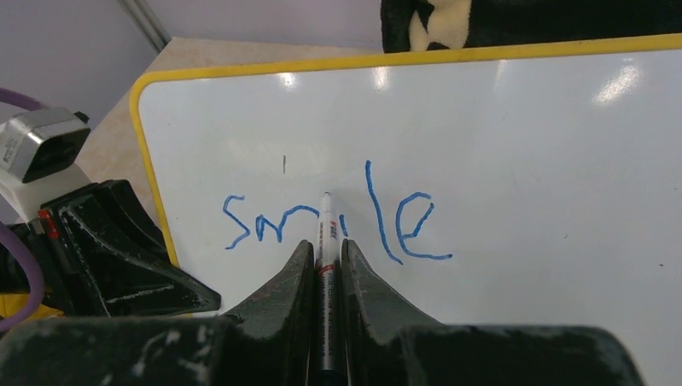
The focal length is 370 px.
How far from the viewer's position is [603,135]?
165 mm

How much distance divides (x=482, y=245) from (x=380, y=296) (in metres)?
0.132

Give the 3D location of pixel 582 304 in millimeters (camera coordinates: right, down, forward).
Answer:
(131, 60, 197)

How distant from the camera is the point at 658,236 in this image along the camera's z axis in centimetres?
17.4

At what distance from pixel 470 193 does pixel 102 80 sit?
71.3 centimetres

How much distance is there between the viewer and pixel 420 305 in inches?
9.02

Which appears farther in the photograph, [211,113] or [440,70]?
[211,113]

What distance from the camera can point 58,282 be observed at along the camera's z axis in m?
0.248

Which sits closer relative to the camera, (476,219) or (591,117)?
(591,117)

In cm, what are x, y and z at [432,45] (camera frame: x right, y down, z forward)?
(6.7, -10.8, 27.1)

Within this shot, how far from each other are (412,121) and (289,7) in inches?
18.85

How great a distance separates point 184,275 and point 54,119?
5.29 inches

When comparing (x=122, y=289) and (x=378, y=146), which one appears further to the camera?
(x=122, y=289)

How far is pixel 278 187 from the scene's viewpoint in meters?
0.225

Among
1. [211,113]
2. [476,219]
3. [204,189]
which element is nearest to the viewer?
[476,219]

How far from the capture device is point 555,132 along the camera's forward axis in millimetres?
170

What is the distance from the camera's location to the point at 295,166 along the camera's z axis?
0.216 m

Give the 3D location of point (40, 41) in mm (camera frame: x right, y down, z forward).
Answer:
(-463, -233, 564)

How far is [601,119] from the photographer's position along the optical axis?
0.163 m

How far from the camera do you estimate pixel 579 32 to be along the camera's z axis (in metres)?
0.200

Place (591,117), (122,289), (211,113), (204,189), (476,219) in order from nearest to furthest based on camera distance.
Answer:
(591,117)
(476,219)
(211,113)
(204,189)
(122,289)

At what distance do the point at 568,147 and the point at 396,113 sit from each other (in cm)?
8.2

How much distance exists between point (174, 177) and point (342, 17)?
41.8cm
